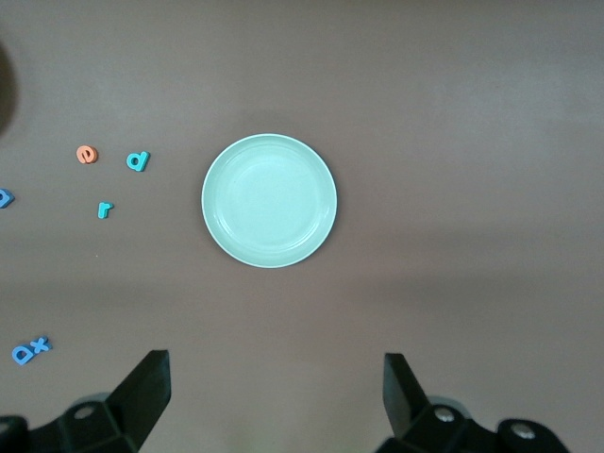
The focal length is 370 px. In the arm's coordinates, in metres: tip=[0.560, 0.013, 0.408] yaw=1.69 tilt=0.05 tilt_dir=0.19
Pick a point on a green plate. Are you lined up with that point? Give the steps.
Green plate: at (268, 199)
Going straight down, the gripper lands at: (293, 221)
Offset right in the image ≈ -0.038 m
Offset up in the image ≈ 0.036 m
Image right, in the arm's axes = (cos(yaw), sin(yaw)) = (cos(1.69), sin(1.69)) = (-0.119, 0.993)
Image up, in the arm's axes = (-sin(yaw), cos(yaw)) = (-0.993, -0.119)
Move = offset right × image right + offset up × image up = -0.038 × (-0.119, 0.993) + 0.036 × (-0.993, -0.119) = (-0.031, -0.042) m
Target = tip + move = (0.560, 0.013) + (-0.031, -0.042) = (0.529, -0.029) m
Distance to move = √((-0.031)² + (-0.042)²) = 0.052 m
Lined up (within 0.02 m)? 0.052 ≥ 0.02, so no
